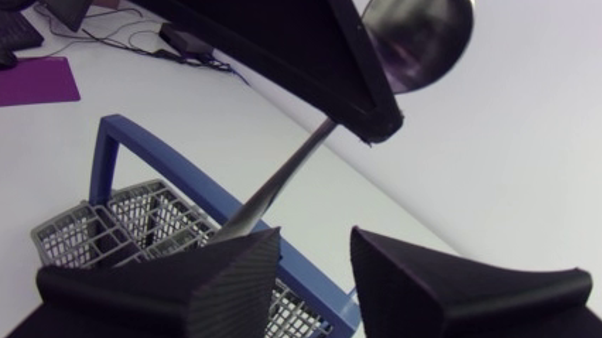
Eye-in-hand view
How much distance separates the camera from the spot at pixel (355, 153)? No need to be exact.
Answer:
It's 82cm away.
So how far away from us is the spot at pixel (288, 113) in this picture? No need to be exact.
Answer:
That's 93cm.
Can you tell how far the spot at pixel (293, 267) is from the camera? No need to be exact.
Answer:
Close to 15cm.
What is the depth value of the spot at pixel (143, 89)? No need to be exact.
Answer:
The camera is 69cm from the spot at pixel (143, 89).
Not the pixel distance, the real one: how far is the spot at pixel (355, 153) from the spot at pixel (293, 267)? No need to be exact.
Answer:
About 69cm, straight-line.
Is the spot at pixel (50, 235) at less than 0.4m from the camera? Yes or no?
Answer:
Yes
